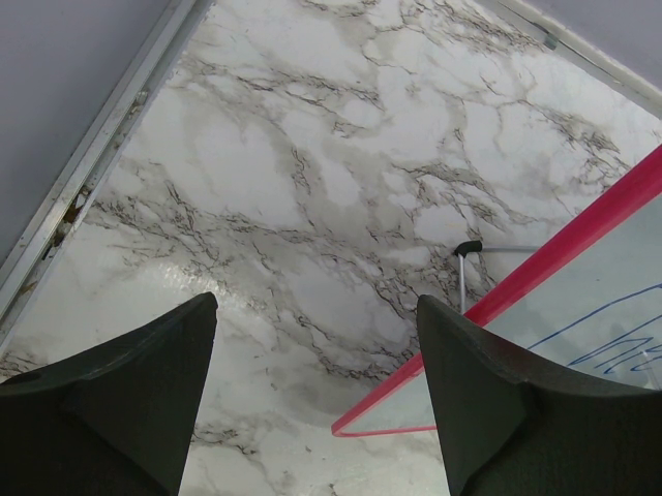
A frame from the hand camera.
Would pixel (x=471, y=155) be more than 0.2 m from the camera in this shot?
Yes.
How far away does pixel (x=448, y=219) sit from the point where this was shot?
It's roughly 0.371 m from the lens.
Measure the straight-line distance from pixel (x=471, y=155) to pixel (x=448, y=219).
0.072 m or so.
